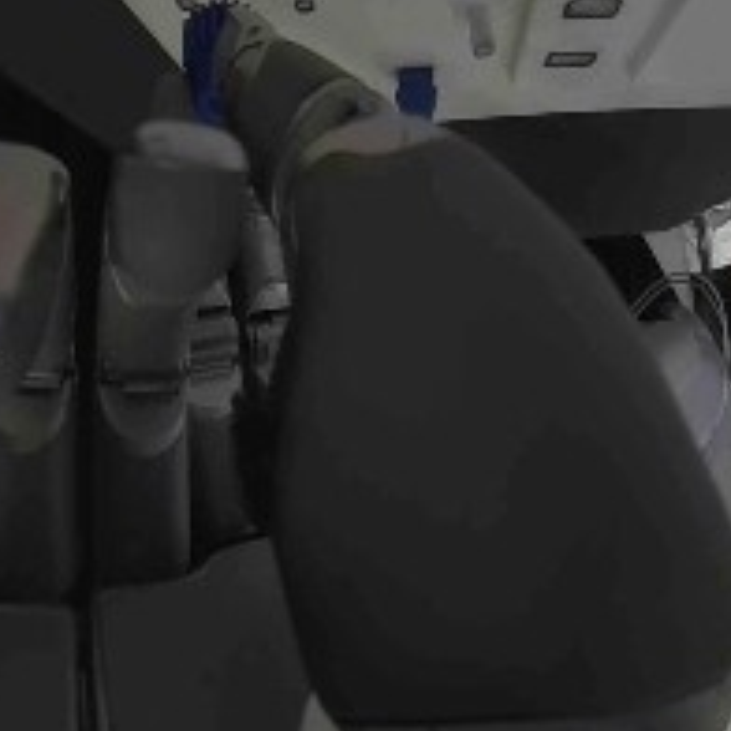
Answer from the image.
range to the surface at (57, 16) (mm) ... 164
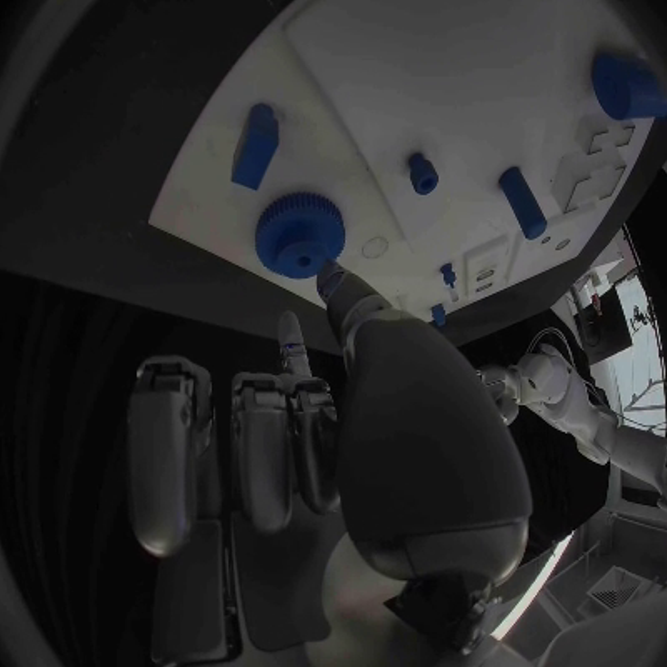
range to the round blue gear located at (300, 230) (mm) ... 132
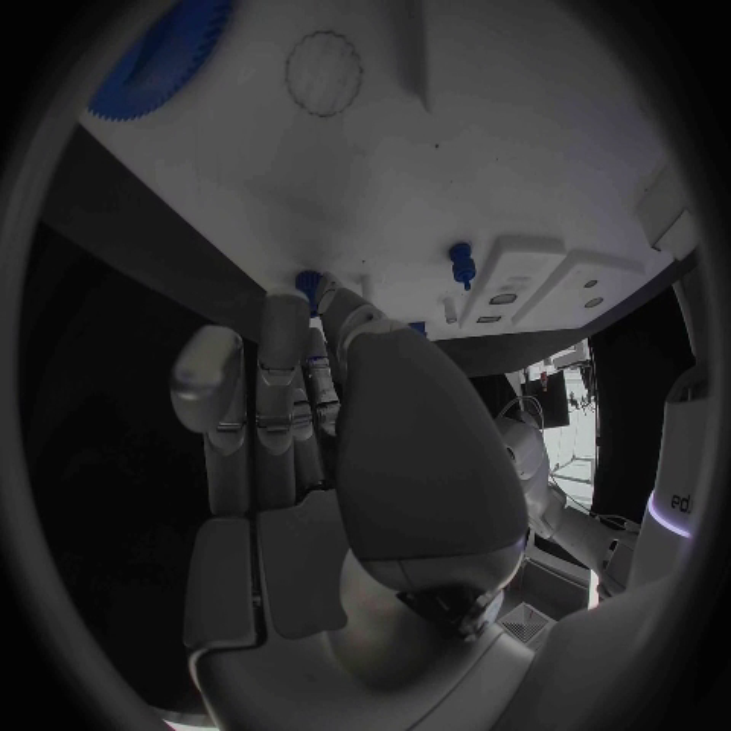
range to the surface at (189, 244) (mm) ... 90
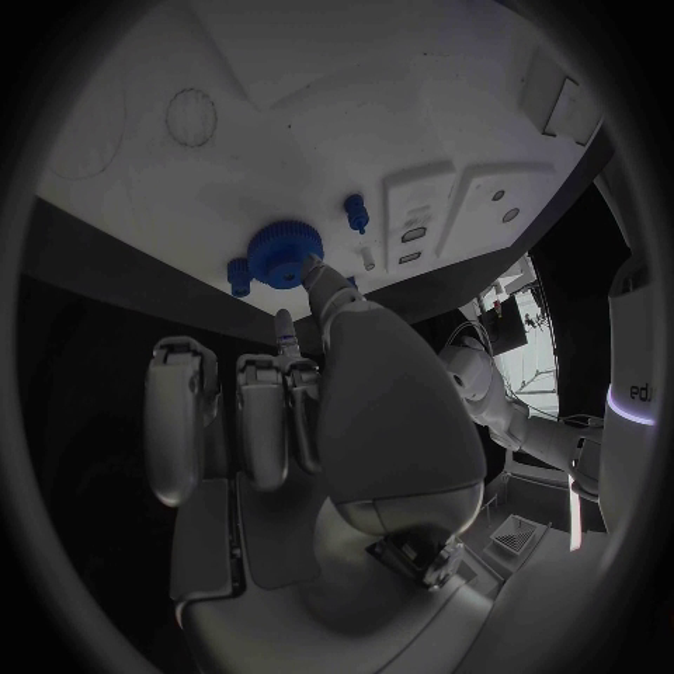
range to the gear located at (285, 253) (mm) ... 127
